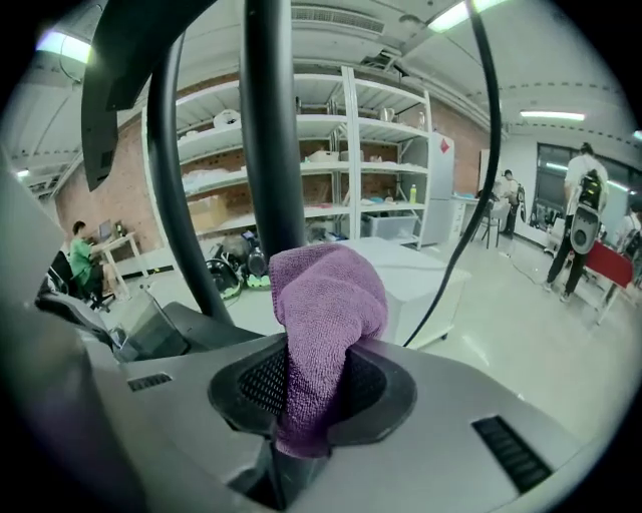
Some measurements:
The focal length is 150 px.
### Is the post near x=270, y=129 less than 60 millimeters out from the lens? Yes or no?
No.

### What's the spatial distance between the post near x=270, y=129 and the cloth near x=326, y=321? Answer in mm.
148 millimeters.

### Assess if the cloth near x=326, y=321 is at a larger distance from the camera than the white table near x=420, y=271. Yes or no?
No.

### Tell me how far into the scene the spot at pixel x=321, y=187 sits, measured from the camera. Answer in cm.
189.7 centimeters.

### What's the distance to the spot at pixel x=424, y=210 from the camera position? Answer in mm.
1607 millimeters.

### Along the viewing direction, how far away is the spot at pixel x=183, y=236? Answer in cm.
19.9 centimeters.

